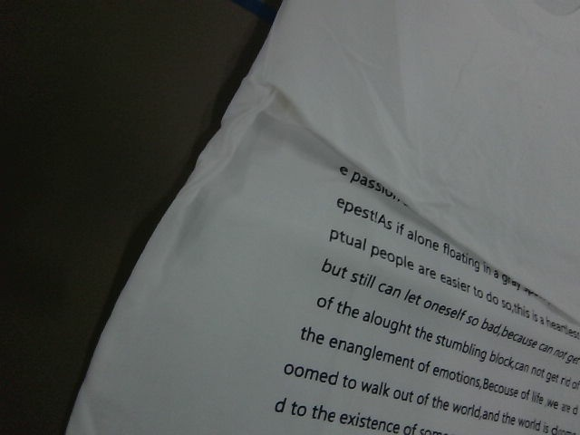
Looking at this photo, what's the depth of the surface at [246, 233]? Answer in centimeters.
24.4 cm.
Would you say the surface at [347, 220] lies more than 50 cm from where the camera is? Write 1 for yes and 0 for no.
0
Who's closer to the camera, the surface at [221, 361] or the surface at [469, 91]?
The surface at [221, 361].
I'd like the distance from the camera to the surface at [473, 127]. Answer in centimeters.
33.2 cm.
